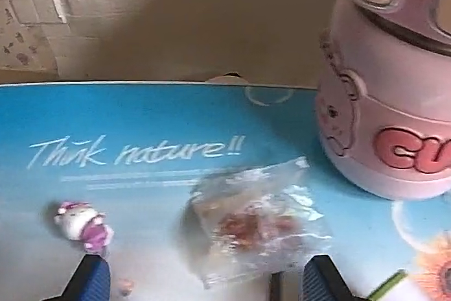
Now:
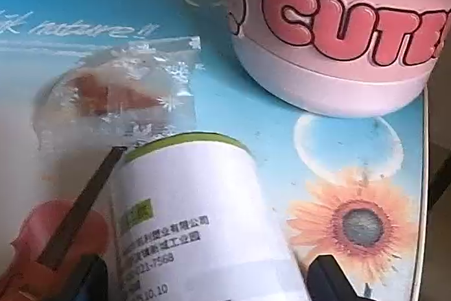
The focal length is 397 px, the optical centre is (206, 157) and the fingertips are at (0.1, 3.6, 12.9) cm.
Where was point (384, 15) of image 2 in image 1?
out of view
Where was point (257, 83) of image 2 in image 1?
[353, 183]
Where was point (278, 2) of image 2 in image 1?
[390, 142]
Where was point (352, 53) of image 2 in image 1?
[441, 167]
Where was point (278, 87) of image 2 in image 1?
[375, 188]
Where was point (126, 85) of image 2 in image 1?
[273, 222]
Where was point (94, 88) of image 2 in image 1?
[248, 232]
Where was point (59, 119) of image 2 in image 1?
[222, 263]
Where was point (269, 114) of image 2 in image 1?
[372, 209]
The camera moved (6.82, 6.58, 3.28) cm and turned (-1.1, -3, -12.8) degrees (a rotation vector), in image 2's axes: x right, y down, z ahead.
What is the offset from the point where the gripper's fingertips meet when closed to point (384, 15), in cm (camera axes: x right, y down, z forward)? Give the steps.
Same point in image 1: out of view, so can't triangulate
Depth by eye: about 11.9 cm
Right of the camera: about 6.0 cm
Down from the camera: about -4.8 cm
Offset = (right, down, depth) - fingertips = (6.0, -4.8, 11.9) - (0.1, 3.6, 12.9) = (5.9, -8.4, -1.0) cm
Is that point where the fingertips would close? no
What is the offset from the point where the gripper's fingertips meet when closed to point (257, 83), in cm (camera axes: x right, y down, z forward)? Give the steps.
Same point in image 1: (353, 183)
Lens distortion: small
Without the rotation = (353, 183) rotated by (1.1, 3, 12.8) degrees = (368, 211)
Shift in y = 211 - 83 = 128 px
Pixels from centre = 211 - 157 = 54 px
Depth = (focal length * move down - pixels from centre * move ahead) / shift = (397 * 6.58 - 54 * 3.28) / 128 = (2612.26 - 177.12) / 128 = 2435.14 / 128 = 19.0 cm
Right of the camera = (x - centre x) * depth / focal length = (257 - 206) * 19.0 / 397 = 2.4 cm
Down from the camera = (y - centre y) * depth / focal length = (83 - 157) * 19.0 / 397 = -3.5 cm
Offset = (right, down, depth) - fingertips = (2.4, -3.5, 19.0) - (0.1, 3.6, 12.9) = (2.3, -7.1, 6.1) cm
Is that point where the fingertips would close? no
